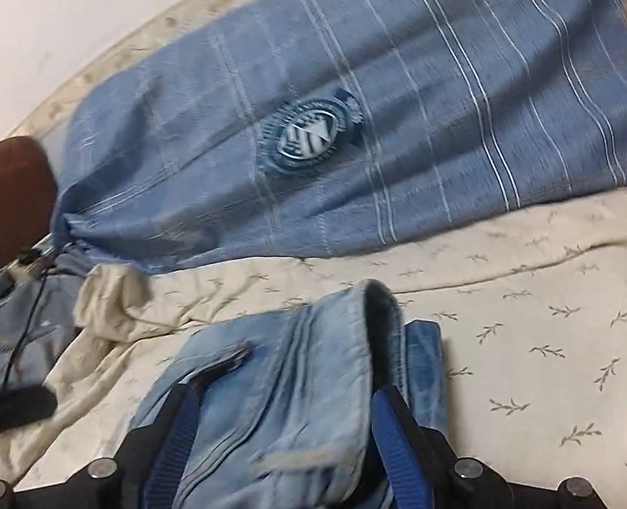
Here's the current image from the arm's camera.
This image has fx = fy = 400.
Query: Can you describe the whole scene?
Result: A gripper with two blue-padded fingers is positioned around a folded denim garment on cream fabric with a leafy print. Behind it lies a large blue cloth with pale stripes and a round emblem. A pale wall shows in the upper left, and a dark brown object sits at the left edge.
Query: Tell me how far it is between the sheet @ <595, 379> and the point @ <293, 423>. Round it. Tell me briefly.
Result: approx 20 cm
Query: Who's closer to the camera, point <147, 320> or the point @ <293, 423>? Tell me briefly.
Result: The point @ <293, 423>, by the look of it.
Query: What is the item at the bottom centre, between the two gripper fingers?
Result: It is a folded piece of light blue denim clothing.
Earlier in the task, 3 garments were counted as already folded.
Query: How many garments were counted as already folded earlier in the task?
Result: Earlier, 3 garments were counted as already folded.
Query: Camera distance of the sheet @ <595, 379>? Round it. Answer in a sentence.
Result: It's about 20 cm away.
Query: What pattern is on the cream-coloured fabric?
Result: It has a scattered print of small leafy sprigs.
